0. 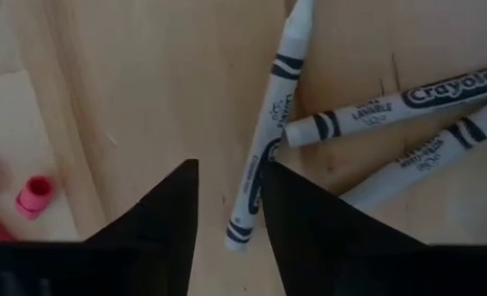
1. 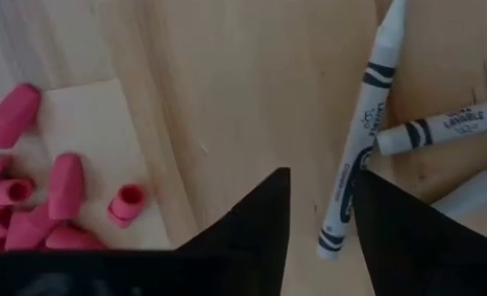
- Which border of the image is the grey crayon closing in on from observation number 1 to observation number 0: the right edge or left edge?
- left edge
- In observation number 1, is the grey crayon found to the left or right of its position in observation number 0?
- right
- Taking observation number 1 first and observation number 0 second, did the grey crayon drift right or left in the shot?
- left
